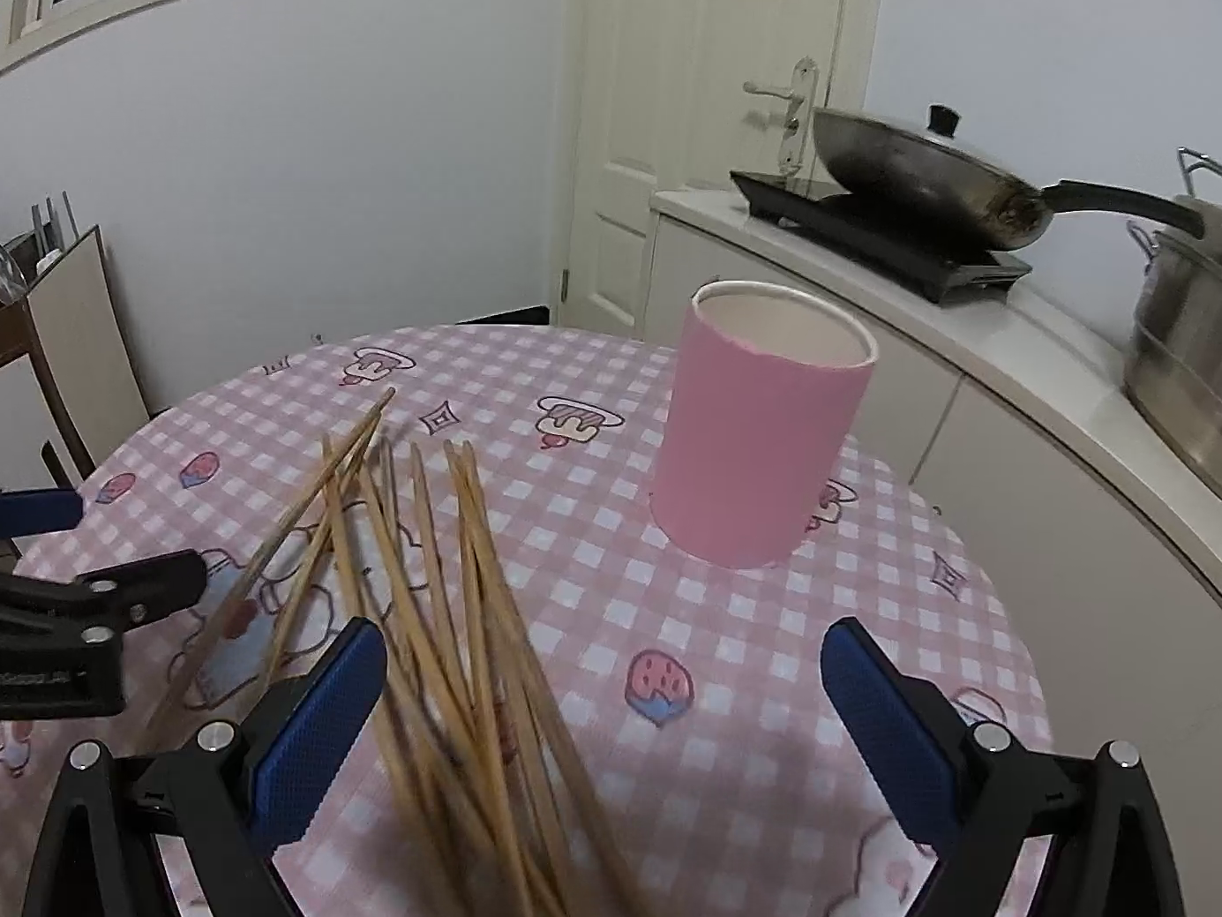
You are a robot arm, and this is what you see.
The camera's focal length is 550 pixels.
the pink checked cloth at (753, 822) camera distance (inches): 6
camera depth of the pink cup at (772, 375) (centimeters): 18
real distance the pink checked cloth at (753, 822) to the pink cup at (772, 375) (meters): 0.16
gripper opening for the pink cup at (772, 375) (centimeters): 7
